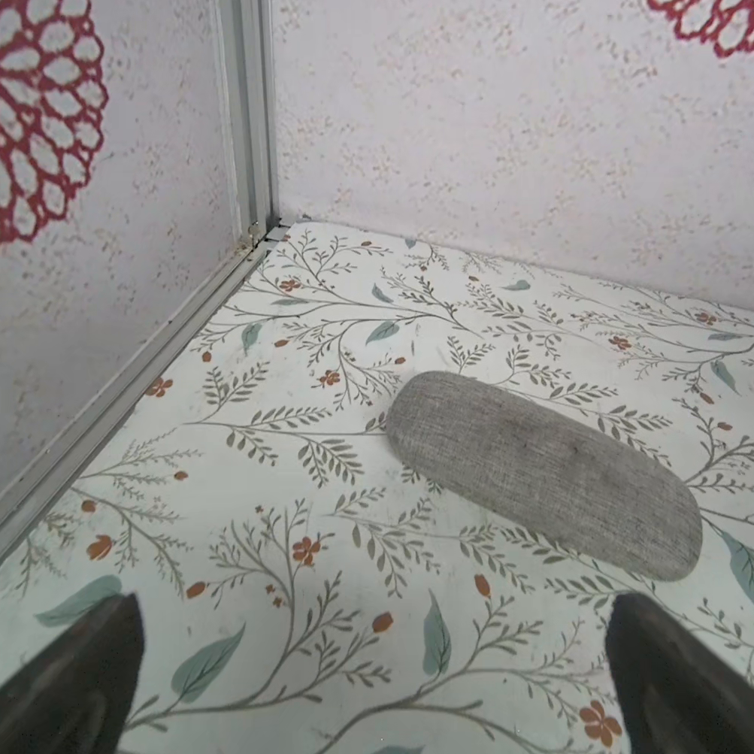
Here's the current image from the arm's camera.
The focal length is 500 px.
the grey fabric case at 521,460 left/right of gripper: right
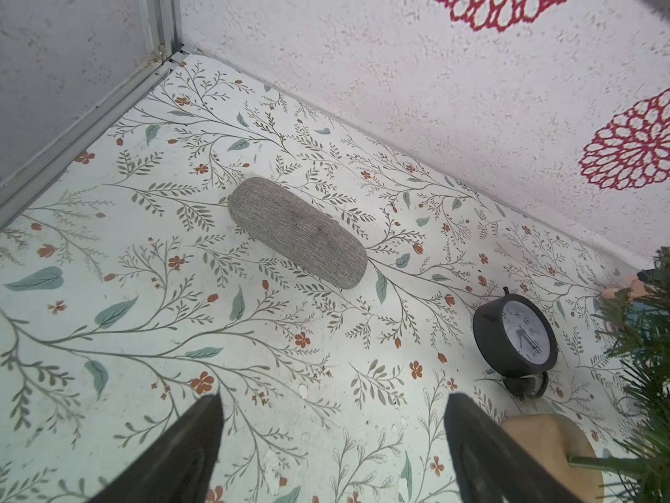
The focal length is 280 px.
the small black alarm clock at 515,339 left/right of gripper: right
